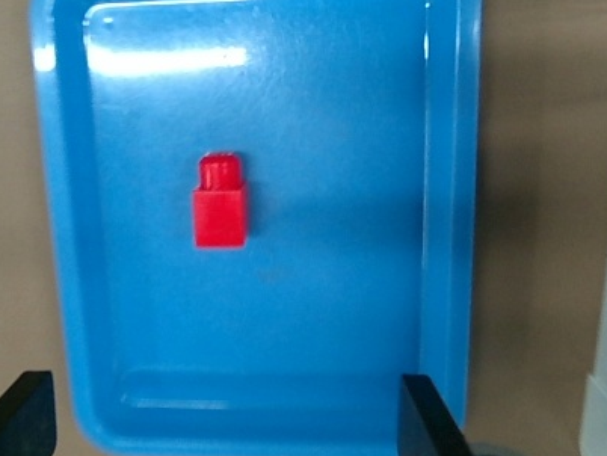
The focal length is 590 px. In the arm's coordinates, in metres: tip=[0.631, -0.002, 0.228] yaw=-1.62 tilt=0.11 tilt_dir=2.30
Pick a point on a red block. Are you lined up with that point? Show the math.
Red block: at (219, 204)
Where the gripper would land: (275, 224)
Gap right in the picture ≈ -0.031 m
Gap up in the picture ≈ 0.019 m
Picture right, in the arm's axes = (cos(yaw), sin(yaw)) = (cos(-1.62), sin(-1.62)) = (-0.049, -0.999)
Picture up, in the arm's axes = (-sin(yaw), cos(yaw)) = (0.999, -0.049)
Move = gap right × picture right + gap up × picture up = -0.031 × (-0.049, -0.999) + 0.019 × (0.999, -0.049) = (0.020, 0.030) m
Target = tip + move = (0.631, -0.002) + (0.020, 0.030) = (0.651, 0.028) m
Distance to move = √(0.020² + 0.030²) = 0.036 m
Lined up (within 0.02 m)? 0.036 ≥ 0.02, so no
